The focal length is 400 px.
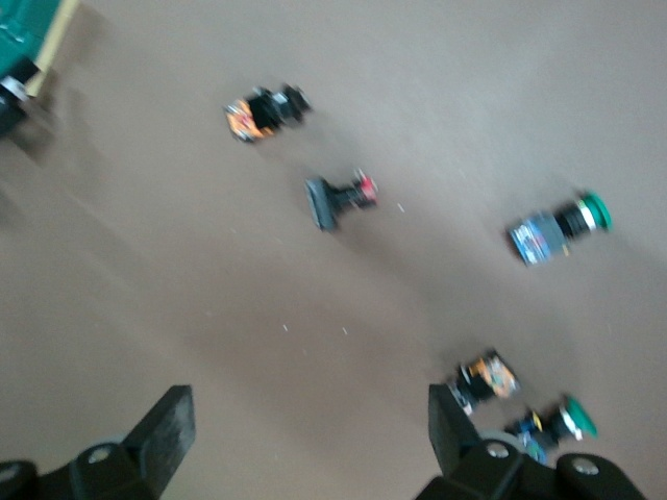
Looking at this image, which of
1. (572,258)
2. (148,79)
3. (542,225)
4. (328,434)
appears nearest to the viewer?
(542,225)

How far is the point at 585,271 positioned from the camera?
1.233 ft

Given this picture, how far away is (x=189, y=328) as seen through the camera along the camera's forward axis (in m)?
0.477

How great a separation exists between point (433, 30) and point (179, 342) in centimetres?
43.2

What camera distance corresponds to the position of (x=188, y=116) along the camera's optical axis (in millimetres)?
425

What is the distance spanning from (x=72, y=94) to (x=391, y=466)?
21.82 inches

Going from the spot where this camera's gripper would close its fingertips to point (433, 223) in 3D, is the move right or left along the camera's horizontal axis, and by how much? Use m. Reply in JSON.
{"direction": "right", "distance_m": 0.106}

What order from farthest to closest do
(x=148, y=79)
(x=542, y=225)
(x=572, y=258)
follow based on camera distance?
(x=148, y=79) > (x=572, y=258) > (x=542, y=225)

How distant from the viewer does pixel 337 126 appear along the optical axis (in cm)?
39.6

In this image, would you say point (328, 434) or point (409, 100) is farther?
point (328, 434)

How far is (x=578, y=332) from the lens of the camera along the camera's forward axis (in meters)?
0.387

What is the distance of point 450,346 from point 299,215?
20.7 centimetres

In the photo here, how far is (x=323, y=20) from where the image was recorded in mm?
380

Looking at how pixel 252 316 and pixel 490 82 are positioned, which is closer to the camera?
pixel 490 82

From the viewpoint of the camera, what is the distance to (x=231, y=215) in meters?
0.437

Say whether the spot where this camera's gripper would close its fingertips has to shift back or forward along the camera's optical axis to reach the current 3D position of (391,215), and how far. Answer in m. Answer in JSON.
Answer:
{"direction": "forward", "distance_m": 0.238}

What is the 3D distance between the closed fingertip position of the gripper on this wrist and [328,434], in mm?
340

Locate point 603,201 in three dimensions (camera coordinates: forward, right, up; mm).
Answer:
(361, 242, 45)

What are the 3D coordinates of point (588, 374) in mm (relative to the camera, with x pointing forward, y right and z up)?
(393, 248, -121)

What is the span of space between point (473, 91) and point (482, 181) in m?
0.083

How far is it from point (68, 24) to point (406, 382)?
533 mm

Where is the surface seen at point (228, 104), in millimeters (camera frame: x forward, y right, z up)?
(414, -111, 151)

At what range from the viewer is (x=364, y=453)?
46.2 centimetres

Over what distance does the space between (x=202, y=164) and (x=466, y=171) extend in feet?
0.893

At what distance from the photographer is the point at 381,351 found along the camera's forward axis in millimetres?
433

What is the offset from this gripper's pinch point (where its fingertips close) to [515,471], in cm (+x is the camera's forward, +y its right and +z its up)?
(-6.7, 5.4, 0.7)

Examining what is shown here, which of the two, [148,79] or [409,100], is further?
[148,79]
